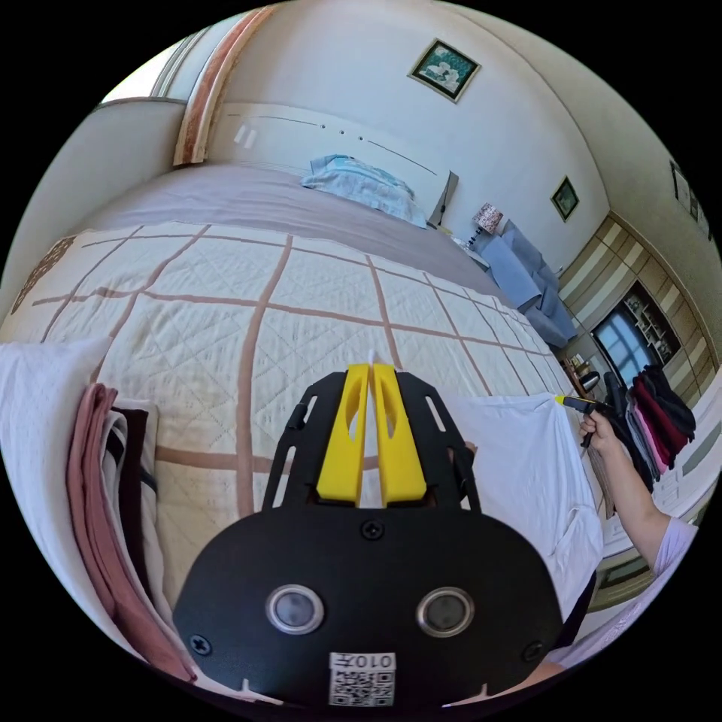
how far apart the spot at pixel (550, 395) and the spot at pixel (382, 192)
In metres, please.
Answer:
1.419 m.
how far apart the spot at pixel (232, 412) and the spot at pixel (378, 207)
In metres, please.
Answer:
1.407 m.
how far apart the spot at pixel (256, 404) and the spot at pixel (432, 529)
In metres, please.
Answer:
0.196 m.
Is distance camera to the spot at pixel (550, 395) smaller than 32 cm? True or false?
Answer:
False.
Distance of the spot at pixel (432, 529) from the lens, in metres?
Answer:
0.045 m.
